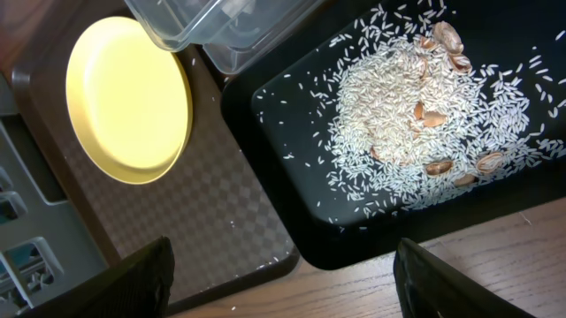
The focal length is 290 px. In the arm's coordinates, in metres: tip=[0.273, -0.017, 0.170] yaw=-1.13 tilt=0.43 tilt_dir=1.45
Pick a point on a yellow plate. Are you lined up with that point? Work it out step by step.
Yellow plate: pixel (128, 89)
Going straight down, the gripper lands at: (353, 159)
Error right in the image ≈ -0.261 m
Error up in the image ≈ 0.063 m
Image right, in the arm's axes = (cos(yaw), sin(yaw)) = (cos(-1.13), sin(-1.13)) = (0.427, -0.904)
Image up, in the arm's axes = (-sin(yaw), cos(yaw)) = (0.904, 0.427)
Move = error right × image right + error up × image up = -0.261 × (0.427, -0.904) + 0.063 × (0.904, 0.427) = (-0.054, 0.263) m
Goal = tip + move = (0.273, -0.017) + (-0.054, 0.263) = (0.219, 0.246) m
Length of the move = √((-0.054)² + 0.263²) = 0.268 m
Lined up (within 0.02 m)? 0.268 ≥ 0.02, so no
